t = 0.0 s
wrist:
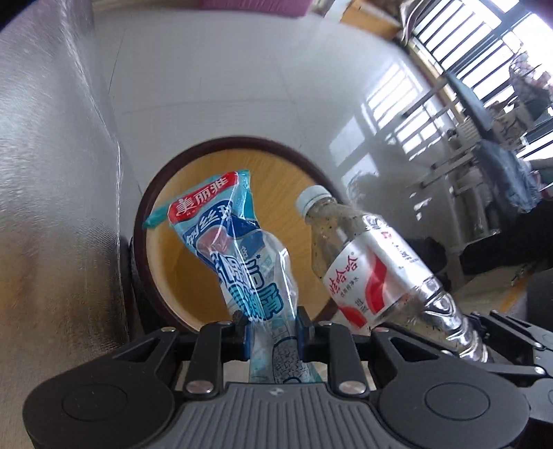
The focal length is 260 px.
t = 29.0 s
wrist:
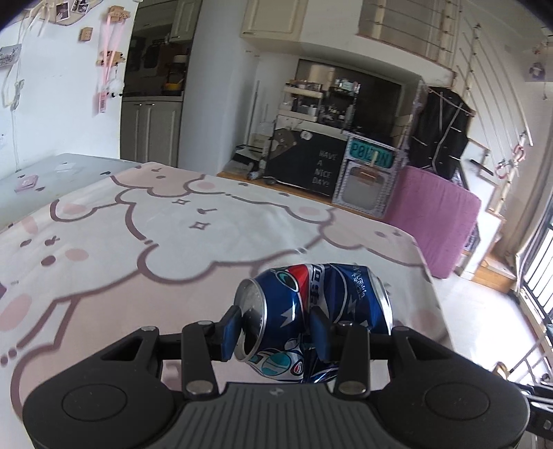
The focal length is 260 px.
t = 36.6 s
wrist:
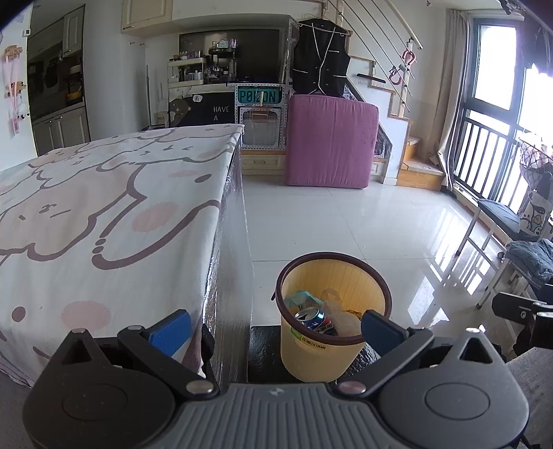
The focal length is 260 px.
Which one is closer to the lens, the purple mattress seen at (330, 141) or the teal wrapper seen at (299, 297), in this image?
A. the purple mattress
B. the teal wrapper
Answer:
B.
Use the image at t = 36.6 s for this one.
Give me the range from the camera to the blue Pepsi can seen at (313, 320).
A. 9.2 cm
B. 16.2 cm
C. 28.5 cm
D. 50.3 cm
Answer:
D.
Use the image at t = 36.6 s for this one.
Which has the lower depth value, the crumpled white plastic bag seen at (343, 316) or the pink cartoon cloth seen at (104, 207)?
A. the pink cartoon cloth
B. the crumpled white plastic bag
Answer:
A.
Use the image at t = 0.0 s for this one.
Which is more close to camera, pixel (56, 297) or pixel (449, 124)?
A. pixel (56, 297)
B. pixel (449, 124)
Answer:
A.
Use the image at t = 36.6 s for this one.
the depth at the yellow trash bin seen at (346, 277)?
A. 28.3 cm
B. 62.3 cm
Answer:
B.
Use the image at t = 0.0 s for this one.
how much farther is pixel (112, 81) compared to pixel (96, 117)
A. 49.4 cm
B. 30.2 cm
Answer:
A.
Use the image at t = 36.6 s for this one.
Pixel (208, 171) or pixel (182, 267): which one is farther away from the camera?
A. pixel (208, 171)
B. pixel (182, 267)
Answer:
A.
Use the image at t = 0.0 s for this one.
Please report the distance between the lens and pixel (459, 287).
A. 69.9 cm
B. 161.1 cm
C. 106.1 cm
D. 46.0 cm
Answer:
C.
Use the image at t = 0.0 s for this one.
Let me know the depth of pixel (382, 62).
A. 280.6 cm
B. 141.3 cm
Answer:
B.
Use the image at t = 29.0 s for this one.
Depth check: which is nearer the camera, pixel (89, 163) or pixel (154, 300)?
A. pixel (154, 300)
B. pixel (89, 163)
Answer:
A.
